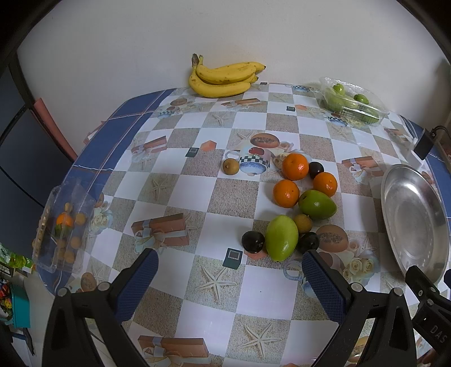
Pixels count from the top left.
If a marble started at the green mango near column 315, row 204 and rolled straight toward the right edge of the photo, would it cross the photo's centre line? No
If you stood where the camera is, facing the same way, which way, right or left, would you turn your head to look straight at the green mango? Right
